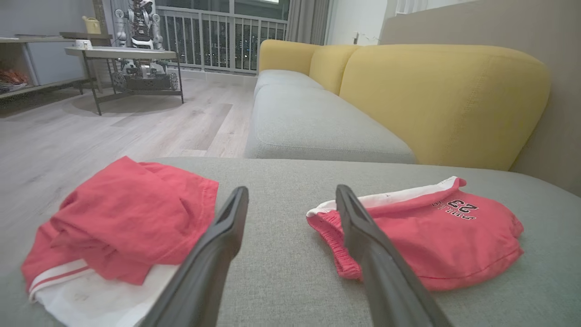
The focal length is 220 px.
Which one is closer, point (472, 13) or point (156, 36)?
point (472, 13)

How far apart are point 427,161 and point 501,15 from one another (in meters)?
0.633

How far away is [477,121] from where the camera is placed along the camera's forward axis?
0.610 metres

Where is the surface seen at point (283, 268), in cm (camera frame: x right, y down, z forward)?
(-0.5, 12.0, 23.9)

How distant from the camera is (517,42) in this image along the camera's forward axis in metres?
0.706

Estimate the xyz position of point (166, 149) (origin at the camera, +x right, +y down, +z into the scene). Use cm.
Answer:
(-67.8, -4.3, 123.3)

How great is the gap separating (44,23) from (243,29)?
2.045 metres

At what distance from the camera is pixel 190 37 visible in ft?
9.917

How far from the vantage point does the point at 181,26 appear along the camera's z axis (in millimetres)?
2949

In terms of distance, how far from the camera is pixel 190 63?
3169mm

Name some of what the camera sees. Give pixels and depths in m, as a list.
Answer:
- low table [123,52]: 1.477 m
- yellow backrest [445,100]: 0.657 m

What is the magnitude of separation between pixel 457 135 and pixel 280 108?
61.5 centimetres

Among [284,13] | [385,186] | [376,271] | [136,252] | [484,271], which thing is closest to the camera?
[376,271]

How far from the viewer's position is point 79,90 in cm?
206.6

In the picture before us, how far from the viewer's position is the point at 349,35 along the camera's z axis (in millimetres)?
2146

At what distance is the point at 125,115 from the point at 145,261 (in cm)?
182.7

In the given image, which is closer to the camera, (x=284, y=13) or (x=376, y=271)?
(x=376, y=271)

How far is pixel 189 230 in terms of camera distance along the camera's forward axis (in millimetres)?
229
